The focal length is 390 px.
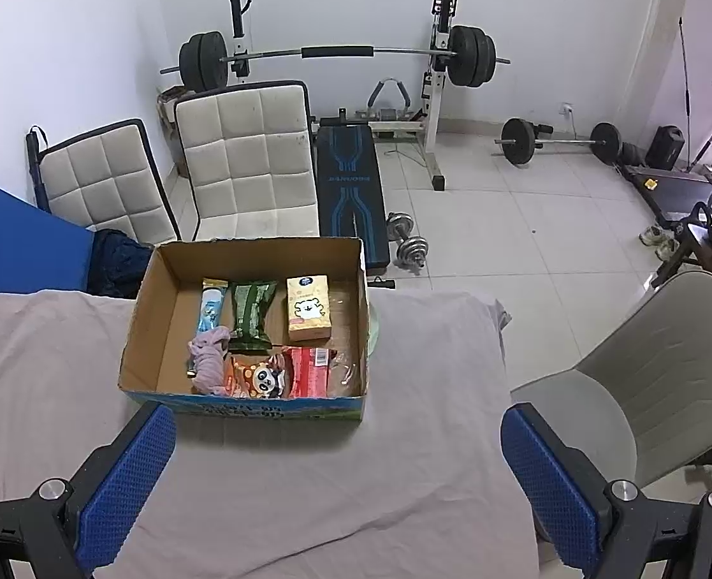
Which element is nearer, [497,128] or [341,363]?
[341,363]

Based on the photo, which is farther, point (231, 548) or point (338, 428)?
point (338, 428)

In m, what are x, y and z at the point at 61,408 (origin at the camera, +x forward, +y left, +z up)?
(0.481, 0.470, -0.191)

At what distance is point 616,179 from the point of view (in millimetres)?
2080

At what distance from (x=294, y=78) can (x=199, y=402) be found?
1.800m

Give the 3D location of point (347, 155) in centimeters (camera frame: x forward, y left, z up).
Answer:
(170.9, 3.7, 60.5)

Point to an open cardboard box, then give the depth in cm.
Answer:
(146,331), 51.0 cm

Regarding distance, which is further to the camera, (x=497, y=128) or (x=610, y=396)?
(x=497, y=128)

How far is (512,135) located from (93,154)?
199.5cm

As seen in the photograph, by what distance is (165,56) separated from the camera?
1.562 metres

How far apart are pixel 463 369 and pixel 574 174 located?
207.0 centimetres

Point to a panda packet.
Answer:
(261, 379)

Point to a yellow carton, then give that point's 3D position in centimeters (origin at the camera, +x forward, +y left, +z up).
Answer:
(308, 309), at (55.4, 6.6, -2.8)

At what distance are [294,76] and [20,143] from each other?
1.386m

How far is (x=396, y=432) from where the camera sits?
1.651ft

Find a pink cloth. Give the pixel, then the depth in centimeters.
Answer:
(210, 360), 50.6 centimeters

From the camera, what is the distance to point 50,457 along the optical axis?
1.405 feet

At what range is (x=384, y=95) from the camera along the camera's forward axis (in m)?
1.894

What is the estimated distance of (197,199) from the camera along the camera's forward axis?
1104 mm

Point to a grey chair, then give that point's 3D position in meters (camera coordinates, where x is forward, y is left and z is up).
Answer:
[659, 370], at (0.661, -0.667, -0.173)

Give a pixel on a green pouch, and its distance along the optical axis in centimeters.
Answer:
(249, 315), 55.7 centimeters

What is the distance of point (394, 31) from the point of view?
1.648 metres

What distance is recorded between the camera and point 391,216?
1.611 metres
